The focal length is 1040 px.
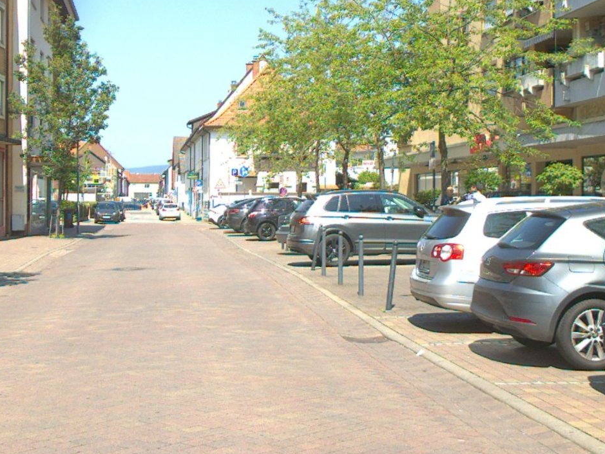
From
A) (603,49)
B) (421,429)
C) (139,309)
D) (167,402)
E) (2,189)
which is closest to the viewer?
(421,429)

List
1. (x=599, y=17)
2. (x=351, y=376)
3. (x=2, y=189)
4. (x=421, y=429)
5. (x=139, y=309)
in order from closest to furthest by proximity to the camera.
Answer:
(x=421, y=429) → (x=351, y=376) → (x=139, y=309) → (x=599, y=17) → (x=2, y=189)

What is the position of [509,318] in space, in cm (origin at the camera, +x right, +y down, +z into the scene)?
(191, 80, 996)

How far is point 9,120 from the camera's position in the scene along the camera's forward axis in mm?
42565

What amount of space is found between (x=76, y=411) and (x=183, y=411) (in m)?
0.76

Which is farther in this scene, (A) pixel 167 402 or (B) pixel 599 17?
(B) pixel 599 17

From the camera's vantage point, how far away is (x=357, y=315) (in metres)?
14.5

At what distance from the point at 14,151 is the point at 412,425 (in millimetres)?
38225

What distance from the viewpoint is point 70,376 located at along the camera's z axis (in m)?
8.98

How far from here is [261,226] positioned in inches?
1587

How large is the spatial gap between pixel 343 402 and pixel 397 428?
0.95m

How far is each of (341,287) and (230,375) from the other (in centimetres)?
905

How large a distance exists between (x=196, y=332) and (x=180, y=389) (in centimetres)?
386

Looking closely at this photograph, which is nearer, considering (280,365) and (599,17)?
(280,365)

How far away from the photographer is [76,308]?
15137 mm

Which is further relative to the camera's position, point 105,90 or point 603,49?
point 105,90

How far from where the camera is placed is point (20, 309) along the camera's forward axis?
15.4 metres

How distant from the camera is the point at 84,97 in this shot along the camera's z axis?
41.8m

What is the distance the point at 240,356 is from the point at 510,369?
258 centimetres

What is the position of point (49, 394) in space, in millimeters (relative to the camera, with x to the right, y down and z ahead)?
(-1977, 1255, 8056)

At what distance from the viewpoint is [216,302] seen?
16.1m

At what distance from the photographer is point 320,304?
52.8 ft

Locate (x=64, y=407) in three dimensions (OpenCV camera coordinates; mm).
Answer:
(-1729, 1259, 7502)
